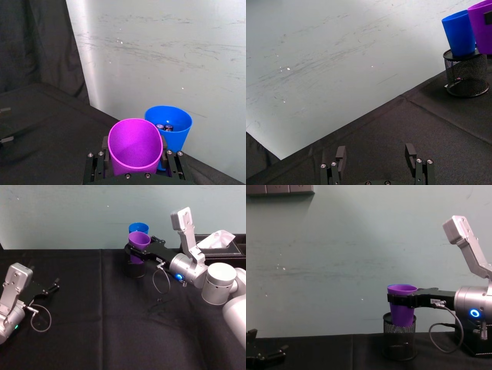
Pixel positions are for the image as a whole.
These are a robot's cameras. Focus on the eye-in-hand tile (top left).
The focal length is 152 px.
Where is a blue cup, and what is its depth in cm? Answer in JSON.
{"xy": [175, 127], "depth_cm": 23.1}
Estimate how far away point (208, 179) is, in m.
0.306
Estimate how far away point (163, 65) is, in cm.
61.5
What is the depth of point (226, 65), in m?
0.468
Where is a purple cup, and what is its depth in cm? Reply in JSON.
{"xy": [134, 146], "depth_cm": 17.5}
